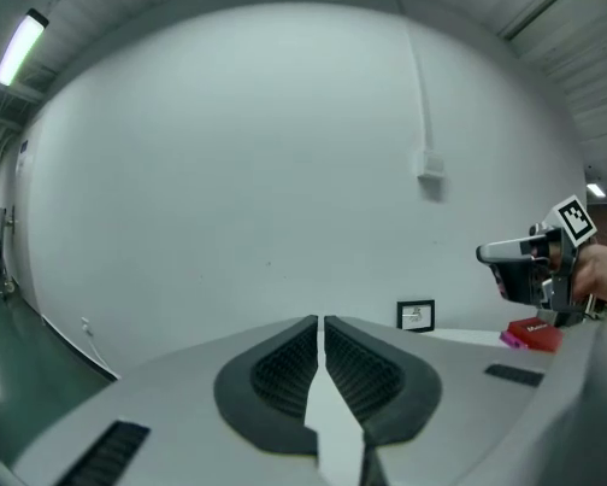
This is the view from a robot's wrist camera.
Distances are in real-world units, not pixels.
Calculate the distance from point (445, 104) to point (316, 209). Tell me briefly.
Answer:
About 68.2cm apart.
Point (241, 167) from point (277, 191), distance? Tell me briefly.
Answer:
Just about 14.7cm.
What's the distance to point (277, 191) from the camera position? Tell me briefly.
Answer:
Roughly 55.4cm from the viewpoint.
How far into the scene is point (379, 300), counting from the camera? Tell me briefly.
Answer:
57.7cm or so.
